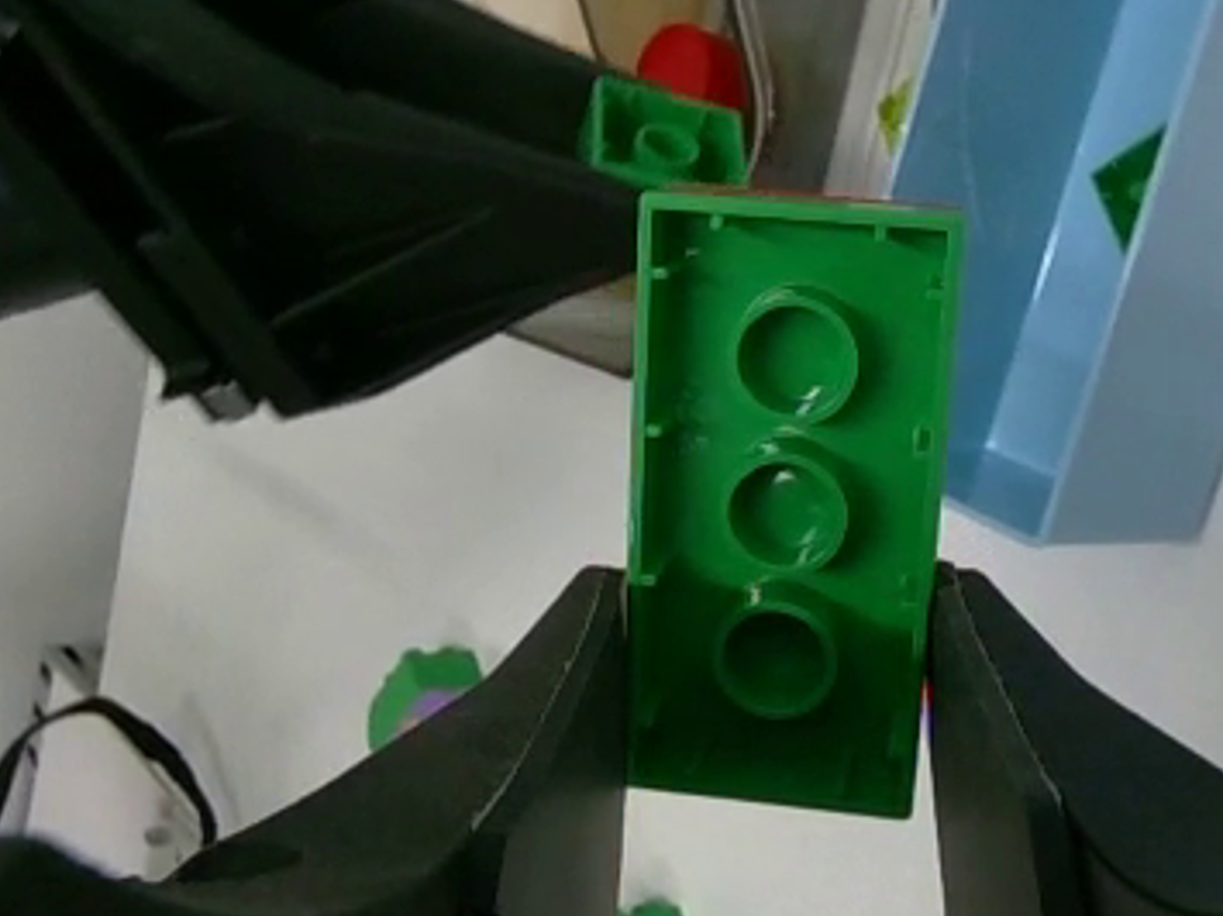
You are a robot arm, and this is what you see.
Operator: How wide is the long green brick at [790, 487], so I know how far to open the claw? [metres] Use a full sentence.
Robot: For the long green brick at [790, 487], the width is 0.030 metres.
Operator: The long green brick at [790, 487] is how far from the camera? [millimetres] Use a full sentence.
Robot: The estimated depth of the long green brick at [790, 487] from the camera is 136 millimetres.
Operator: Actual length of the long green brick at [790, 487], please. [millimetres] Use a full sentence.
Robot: The longest measurement of the long green brick at [790, 487] is around 61 millimetres.
